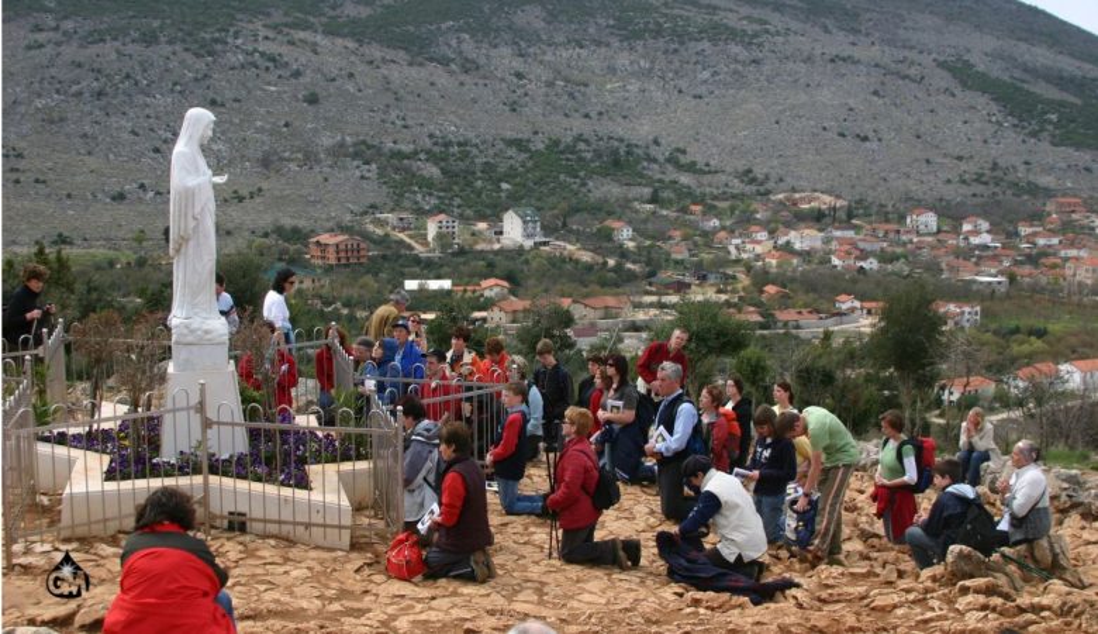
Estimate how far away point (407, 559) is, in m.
6.453
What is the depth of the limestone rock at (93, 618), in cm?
544.5
